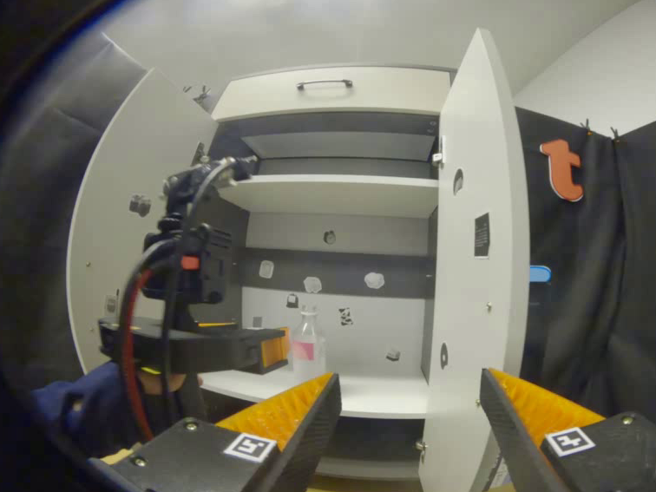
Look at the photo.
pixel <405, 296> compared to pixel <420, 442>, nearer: pixel <420, 442>
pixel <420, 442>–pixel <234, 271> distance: 0.639m
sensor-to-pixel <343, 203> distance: 0.612m
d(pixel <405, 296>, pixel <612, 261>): 0.719m
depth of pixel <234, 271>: 0.708m
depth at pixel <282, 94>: 0.503m
